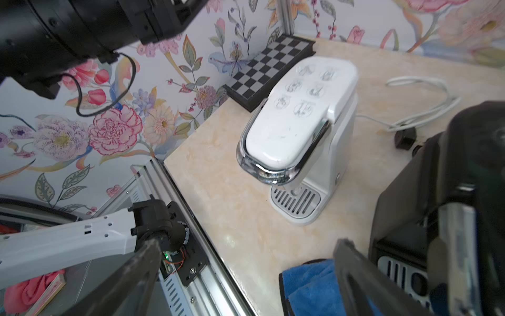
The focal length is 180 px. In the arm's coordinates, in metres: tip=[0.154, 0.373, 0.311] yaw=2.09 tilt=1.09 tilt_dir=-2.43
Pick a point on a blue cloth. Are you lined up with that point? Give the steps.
Blue cloth: pixel (308, 287)
Going straight down, the gripper lands at: (302, 271)
Error right in the image ≈ 0.008 m
Error up in the image ≈ -0.021 m
Image right, in the arm's axes = (cos(yaw), sin(yaw)) = (cos(2.09), sin(2.09)) = (-0.496, 0.868)
Image up, in the arm's axes = (-sin(yaw), cos(yaw)) = (-0.868, -0.496)
Move = error right · image right + error up · image up = 0.008 · (-0.496, 0.868) + (-0.021) · (-0.868, -0.496) = (0.014, 0.017) m
Target = tip + move = (0.154, 0.373) + (0.014, 0.017) = (0.168, 0.390) m
Distance to move = √(0.014² + 0.017²) = 0.022 m
Lined up (within 0.02 m)? 0.022 ≥ 0.02, so no
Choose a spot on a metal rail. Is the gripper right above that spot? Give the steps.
Metal rail: pixel (191, 219)
Going straight down, the gripper lands at: (302, 271)
Error right in the image ≈ -0.270 m
Error up in the image ≈ 0.112 m
Image right, in the arm's axes = (cos(yaw), sin(yaw)) = (cos(2.09), sin(2.09)) = (-0.496, 0.868)
Image up, in the arm's axes = (-sin(yaw), cos(yaw)) = (-0.868, -0.496)
Move = error right · image right + error up · image up = -0.270 · (-0.496, 0.868) + 0.112 · (-0.868, -0.496) = (0.037, -0.290) m
Target = tip + move = (0.154, 0.373) + (0.037, -0.290) = (0.191, 0.083) m
Distance to move = √(0.037² + (-0.290)²) = 0.292 m
Lined up (within 0.02 m)? 0.292 ≥ 0.02, so no
